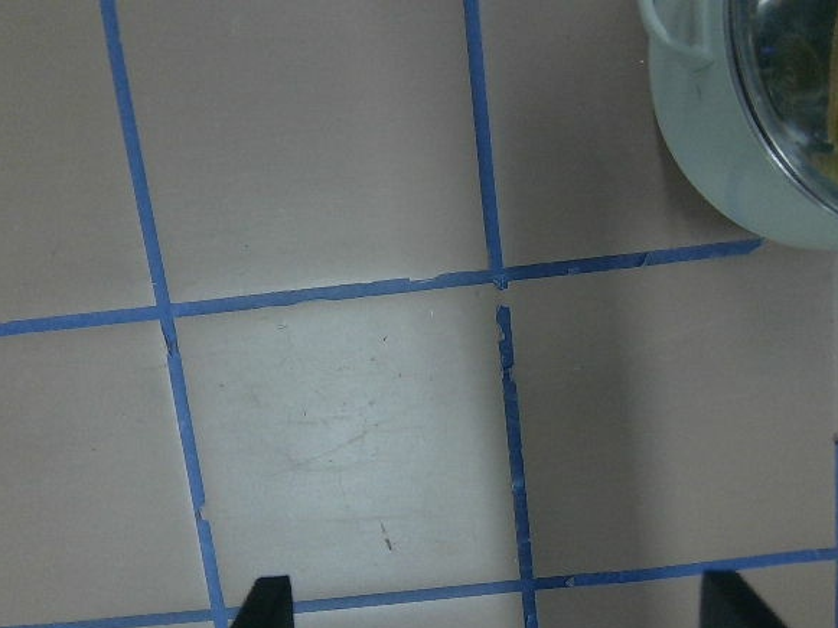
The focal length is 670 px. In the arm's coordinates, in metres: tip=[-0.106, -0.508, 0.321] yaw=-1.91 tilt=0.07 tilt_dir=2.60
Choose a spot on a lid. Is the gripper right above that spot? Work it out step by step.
Lid: at (815, 61)
Where the gripper would land: (463, 351)
Error right in the picture ≈ 0.213 m
Error up in the picture ≈ 0.183 m
Picture right, in the arm's axes = (cos(yaw), sin(yaw)) = (cos(-1.91), sin(-1.91)) = (-0.333, -0.943)
Picture up, in the arm's axes = (-sin(yaw), cos(yaw)) = (0.943, -0.333)
Move = error right * picture right + error up * picture up = 0.213 * (-0.333, -0.943) + 0.183 * (0.943, -0.333) = (0.102, -0.262) m
Goal = tip + move = (-0.106, -0.508) + (0.102, -0.262) = (-0.004, -0.770) m
Length of the move = sqrt(0.102^2 + (-0.262)^2) = 0.281 m
Lined up (within 0.02 m)? 0.281 >= 0.02, so no
